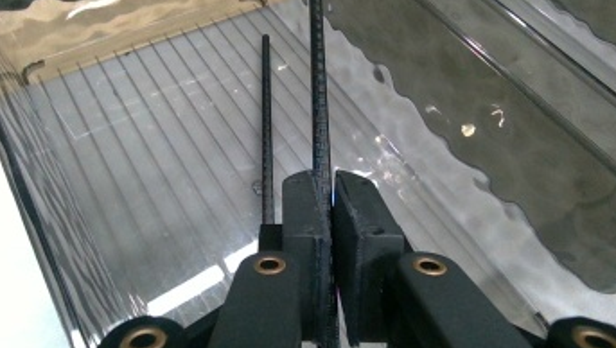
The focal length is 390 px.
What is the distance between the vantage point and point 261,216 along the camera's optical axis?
18.3 centimetres

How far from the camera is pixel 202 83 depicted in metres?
0.22

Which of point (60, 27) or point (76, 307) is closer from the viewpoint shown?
point (76, 307)

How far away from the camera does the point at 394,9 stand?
0.17m

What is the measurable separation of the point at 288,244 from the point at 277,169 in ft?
0.40

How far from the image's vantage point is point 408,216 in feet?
0.63

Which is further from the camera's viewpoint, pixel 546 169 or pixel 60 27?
pixel 60 27

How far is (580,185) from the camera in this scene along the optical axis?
138 mm

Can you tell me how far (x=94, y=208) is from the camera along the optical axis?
17.5 cm

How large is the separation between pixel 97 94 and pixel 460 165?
190mm

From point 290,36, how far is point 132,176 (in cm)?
13.0

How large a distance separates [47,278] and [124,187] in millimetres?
100

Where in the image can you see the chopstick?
(320,79)

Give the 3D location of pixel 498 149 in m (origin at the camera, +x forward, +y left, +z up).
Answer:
(0.159, -0.076, 0.010)

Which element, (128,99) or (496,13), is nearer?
(496,13)

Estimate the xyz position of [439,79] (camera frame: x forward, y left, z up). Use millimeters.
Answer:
(169, -56, 40)

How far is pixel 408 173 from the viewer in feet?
0.67

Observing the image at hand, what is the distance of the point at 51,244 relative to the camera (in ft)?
0.31
